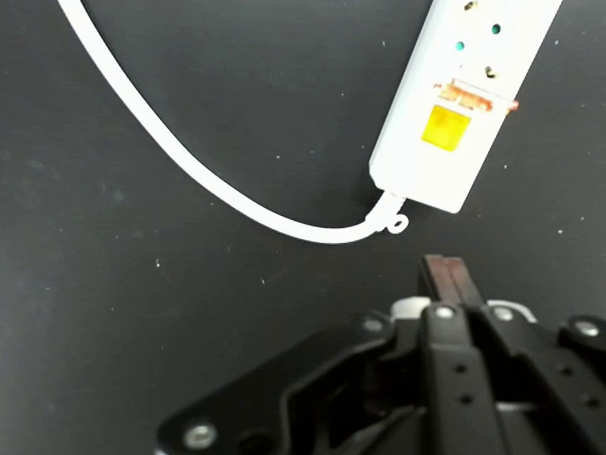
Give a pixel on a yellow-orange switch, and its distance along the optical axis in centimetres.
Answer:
(446, 126), 25.3 centimeters
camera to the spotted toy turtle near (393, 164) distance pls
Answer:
Can't see any spotted toy turtle
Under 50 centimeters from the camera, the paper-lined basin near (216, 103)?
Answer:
Not in view
